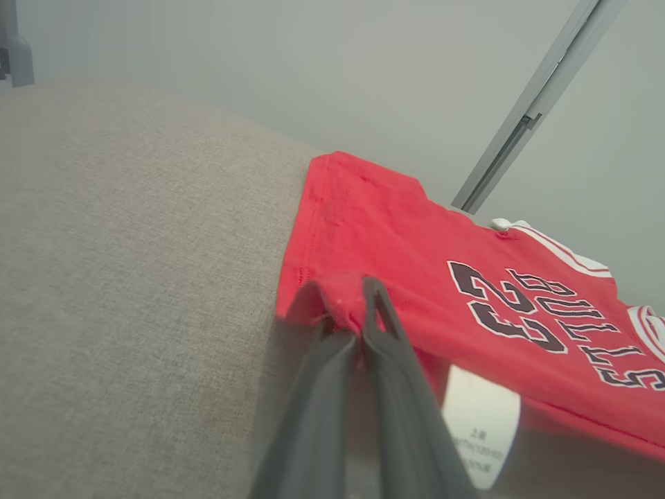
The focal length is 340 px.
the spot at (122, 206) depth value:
8.9in
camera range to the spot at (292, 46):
25.7in
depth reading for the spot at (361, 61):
25.6in
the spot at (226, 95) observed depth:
28.2in
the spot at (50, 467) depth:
4.8in
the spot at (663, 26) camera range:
21.6in
